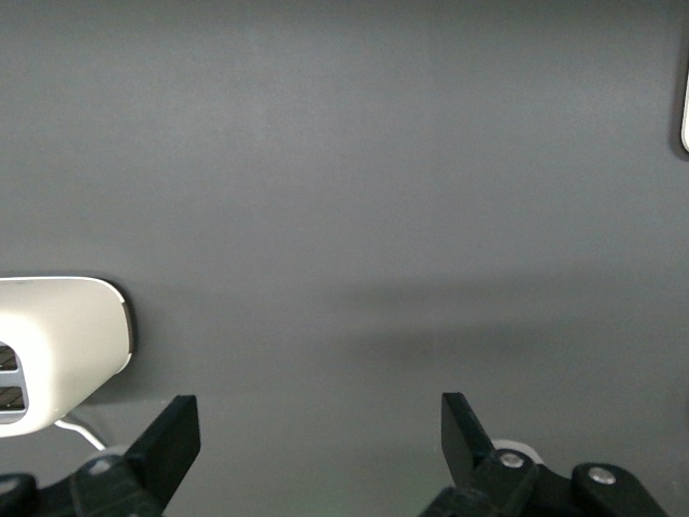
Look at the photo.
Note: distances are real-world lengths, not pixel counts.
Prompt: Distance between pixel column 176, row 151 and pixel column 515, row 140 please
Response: 42.2 cm

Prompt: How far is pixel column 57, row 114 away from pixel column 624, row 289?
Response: Roughly 76.1 cm in a straight line.

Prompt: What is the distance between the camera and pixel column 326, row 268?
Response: Roughly 54.6 cm from the viewpoint.

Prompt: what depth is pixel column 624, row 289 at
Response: Around 56.1 cm.

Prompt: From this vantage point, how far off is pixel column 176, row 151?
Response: 51.3 cm from the camera.

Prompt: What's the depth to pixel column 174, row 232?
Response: It's about 53.2 cm away.

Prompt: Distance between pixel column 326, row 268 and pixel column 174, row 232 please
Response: I'd say 20.0 cm.

